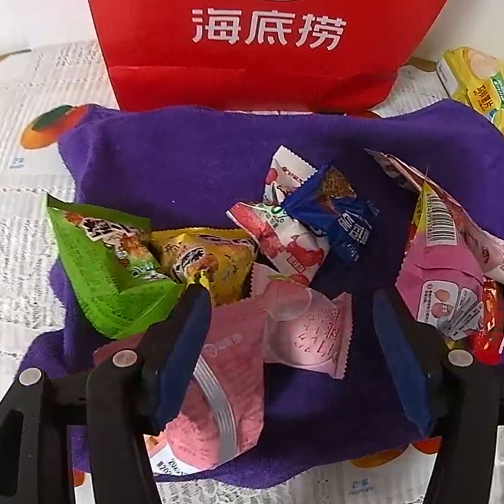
Let me know the depth of the purple cloth at x=175, y=165.
Answer:
0.211 metres
The length of the blue packet at x=324, y=203 is what?
Answer:
0.058 metres
Which is at a greater distance from the camera, the blue packet at x=324, y=203 or the pale pink packet at x=308, y=328?
Answer:
the blue packet
